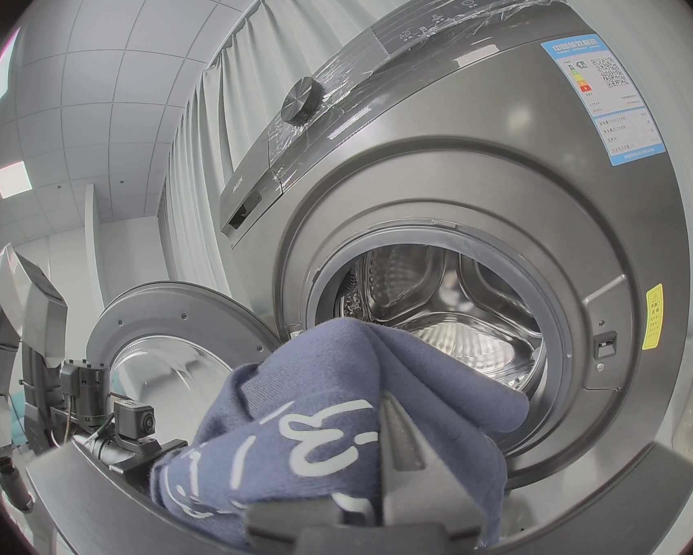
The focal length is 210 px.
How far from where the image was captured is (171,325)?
0.898 feet

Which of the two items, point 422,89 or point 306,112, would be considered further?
point 306,112

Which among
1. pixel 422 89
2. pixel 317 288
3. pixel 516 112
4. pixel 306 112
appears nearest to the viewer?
pixel 516 112

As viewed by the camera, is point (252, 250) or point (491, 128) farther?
point (252, 250)

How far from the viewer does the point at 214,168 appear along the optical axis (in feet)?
4.31

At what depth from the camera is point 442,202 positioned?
16.7cm

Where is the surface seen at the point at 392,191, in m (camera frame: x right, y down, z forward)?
(0.043, -0.082, 0.191)

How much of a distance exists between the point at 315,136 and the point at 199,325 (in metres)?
0.31

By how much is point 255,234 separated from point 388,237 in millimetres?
233

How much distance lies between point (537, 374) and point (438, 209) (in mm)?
227

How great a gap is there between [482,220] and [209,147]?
6.249ft

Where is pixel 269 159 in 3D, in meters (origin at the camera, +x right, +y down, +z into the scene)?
(-0.106, -0.160, 0.258)

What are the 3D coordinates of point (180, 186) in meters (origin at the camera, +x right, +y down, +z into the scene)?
(-1.689, -0.915, 1.730)

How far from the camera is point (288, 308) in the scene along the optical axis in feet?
1.11

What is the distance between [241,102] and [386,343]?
1745 millimetres

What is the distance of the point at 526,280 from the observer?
0.13 m

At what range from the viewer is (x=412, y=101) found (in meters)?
0.14

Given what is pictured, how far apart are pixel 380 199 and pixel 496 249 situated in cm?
11.6

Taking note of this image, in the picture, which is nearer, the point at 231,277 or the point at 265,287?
the point at 265,287

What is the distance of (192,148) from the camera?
1.40 m

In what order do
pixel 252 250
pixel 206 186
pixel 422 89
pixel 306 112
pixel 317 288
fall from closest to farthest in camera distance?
pixel 422 89
pixel 306 112
pixel 317 288
pixel 252 250
pixel 206 186

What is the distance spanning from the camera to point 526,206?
4.91 inches

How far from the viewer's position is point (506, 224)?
5.45 inches
